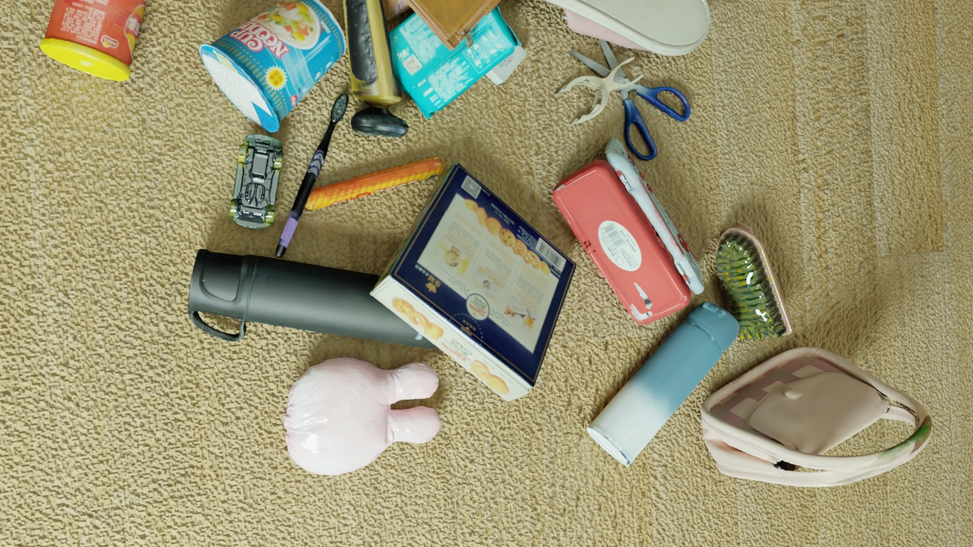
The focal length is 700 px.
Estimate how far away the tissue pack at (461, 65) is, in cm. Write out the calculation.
Edges: (399, 82), (512, 29)
Actual span parallel to the image plane ≈ 12.9 cm
Apparent span = √((512 − 399)² + (82 − 29)²) = 125 px
Distance = focal length × actual span ÷ apparent span = 700 × 12.9 ÷ 125 = 72.2 cm
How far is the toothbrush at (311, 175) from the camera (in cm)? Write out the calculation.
Edges: (345, 93), (278, 257)
Actual span parallel to the image plane ≈ 17.6 cm
Apparent span = √((345 − 278)² + (257 − 93)²) = 177 px
Distance = focal length × actual span ÷ apparent span = 700 × 17.6 ÷ 177 = 69.6 cm
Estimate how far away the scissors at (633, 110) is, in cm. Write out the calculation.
Edges: (577, 52), (644, 160)
Actual span parallel to the image plane ≈ 15.1 cm
Apparent span = √((644 − 577)² + (160 − 52)²) = 127 px
Distance = focal length × actual span ÷ apparent span = 700 × 15.1 ÷ 127 = 83.2 cm
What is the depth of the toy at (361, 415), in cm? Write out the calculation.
Edges: (283, 420), (441, 421)
Actual span parallel to the image plane ≈ 16.2 cm
Apparent span = √((441 − 283)² + (421 − 420)²) = 158 px
Distance = focal length × actual span ÷ apparent span = 700 × 16.2 ÷ 158 = 71.8 cm
